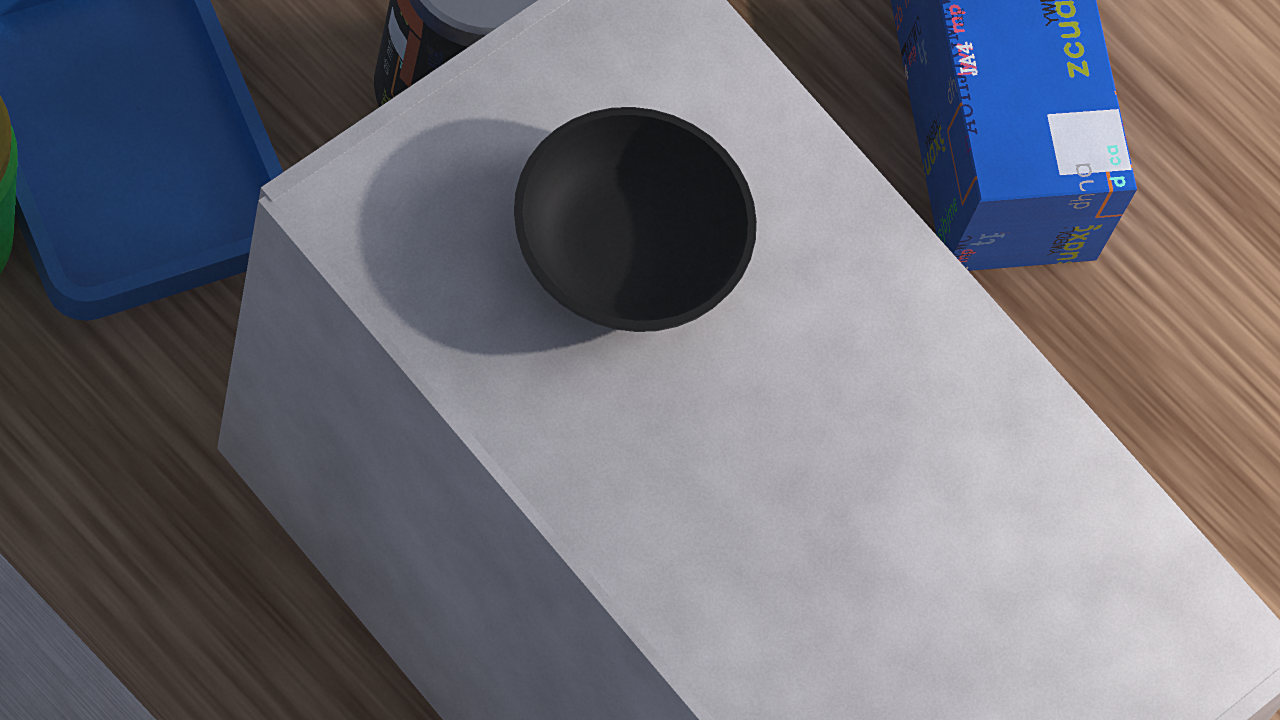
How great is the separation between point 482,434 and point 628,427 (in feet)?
0.162

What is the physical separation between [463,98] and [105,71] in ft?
0.890

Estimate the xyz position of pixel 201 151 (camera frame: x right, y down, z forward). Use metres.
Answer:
(-0.172, -0.082, 1.760)

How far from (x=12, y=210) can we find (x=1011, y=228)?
387 millimetres

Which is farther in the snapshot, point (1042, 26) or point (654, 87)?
point (1042, 26)

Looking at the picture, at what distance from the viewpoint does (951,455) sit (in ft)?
4.974

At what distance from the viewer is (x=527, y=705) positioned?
62.83 inches

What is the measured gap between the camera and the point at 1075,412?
153.0cm

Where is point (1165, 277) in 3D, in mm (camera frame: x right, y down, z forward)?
(211, -33, 1805)

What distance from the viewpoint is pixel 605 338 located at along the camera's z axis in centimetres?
151.4

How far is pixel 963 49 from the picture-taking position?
69.12 inches

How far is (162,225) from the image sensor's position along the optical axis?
5.725 feet

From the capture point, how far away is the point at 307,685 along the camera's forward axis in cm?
168.2

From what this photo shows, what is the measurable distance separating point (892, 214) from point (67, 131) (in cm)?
37.4

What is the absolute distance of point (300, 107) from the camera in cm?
177.8

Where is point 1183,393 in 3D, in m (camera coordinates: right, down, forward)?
(0.216, 0.013, 1.785)

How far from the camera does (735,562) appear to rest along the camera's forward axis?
58.62 inches

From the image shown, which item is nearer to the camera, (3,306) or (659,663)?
(659,663)

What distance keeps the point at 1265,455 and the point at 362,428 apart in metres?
0.405

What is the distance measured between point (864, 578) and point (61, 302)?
38.4cm
